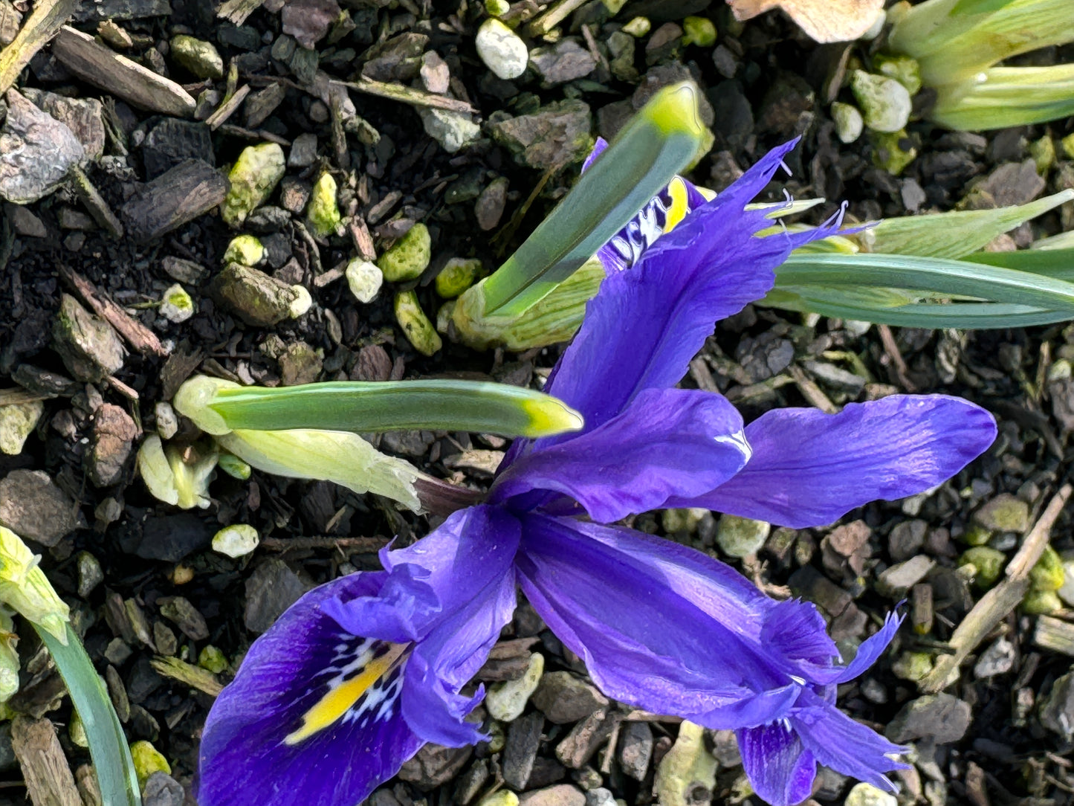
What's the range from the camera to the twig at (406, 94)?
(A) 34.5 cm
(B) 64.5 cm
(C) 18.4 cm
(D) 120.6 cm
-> (C) 18.4 cm
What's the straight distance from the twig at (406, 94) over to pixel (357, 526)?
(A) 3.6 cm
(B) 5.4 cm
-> (B) 5.4 cm
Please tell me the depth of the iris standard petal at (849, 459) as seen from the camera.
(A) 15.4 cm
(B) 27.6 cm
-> (A) 15.4 cm
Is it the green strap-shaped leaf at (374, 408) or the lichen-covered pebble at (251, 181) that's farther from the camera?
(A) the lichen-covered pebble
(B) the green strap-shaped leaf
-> (A) the lichen-covered pebble
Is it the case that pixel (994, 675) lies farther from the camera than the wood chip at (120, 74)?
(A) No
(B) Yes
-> (B) Yes
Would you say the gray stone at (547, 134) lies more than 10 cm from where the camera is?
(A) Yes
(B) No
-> (A) Yes
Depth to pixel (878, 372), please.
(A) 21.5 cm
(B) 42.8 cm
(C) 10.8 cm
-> (A) 21.5 cm
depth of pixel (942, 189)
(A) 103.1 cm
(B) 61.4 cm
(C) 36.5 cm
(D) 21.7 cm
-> (D) 21.7 cm
